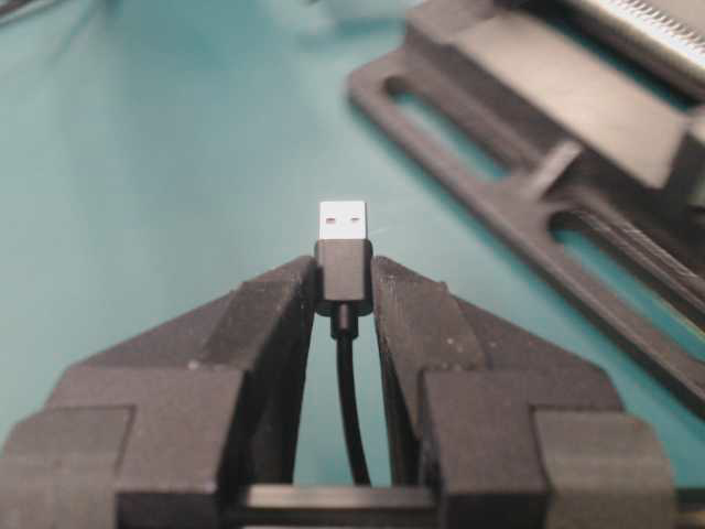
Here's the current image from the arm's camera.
Question: How big is the depth gap between point (318, 85) and point (616, 112)?
Options: 5.7 cm | 8.0 cm
Answer: 8.0 cm

Question: In this picture, how far from the camera is point (77, 208)?
Options: 16.3 cm | 53.6 cm | 29.6 cm | 97.0 cm
Answer: 29.6 cm

Question: At what distance from the camera does point (281, 63) appear?
Options: 18.7 cm | 35.8 cm
Answer: 35.8 cm

Question: Where along the depth axis is point (494, 498), counting from the camera?
Options: 6.7 cm | 1.4 cm | 14.5 cm | 3.1 cm
Answer: 6.7 cm

